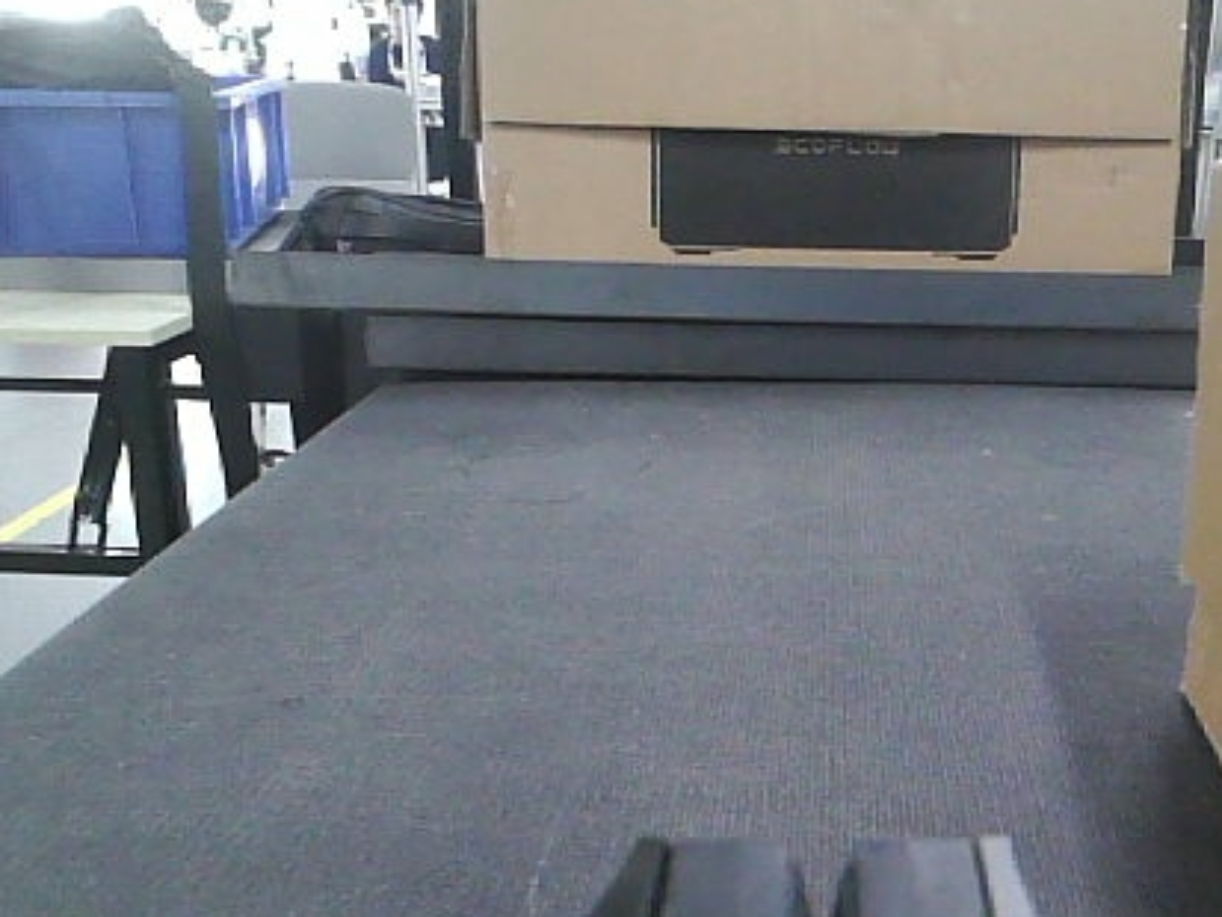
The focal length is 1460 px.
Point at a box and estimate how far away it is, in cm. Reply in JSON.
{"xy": [705, 90], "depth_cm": 94.1}
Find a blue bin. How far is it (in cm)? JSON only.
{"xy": [90, 164], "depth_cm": 137.0}
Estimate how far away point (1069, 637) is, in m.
0.589
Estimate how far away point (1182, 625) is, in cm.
60.3
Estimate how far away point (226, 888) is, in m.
0.409
